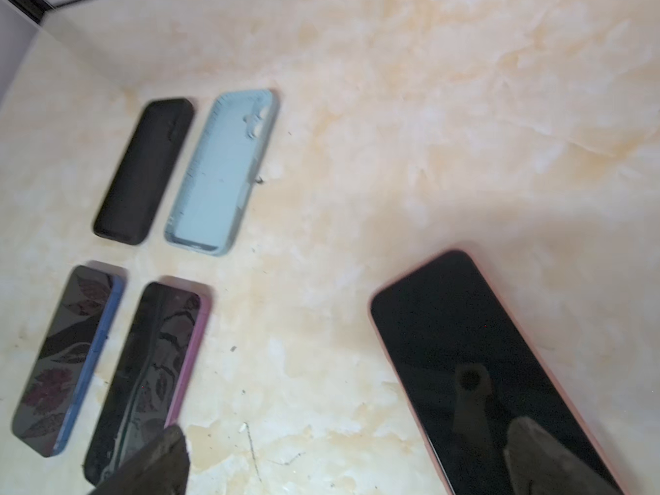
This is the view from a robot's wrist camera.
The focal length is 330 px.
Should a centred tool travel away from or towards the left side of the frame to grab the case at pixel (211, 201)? towards
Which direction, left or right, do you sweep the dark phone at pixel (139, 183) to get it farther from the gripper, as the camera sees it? left
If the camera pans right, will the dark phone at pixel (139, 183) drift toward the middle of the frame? no
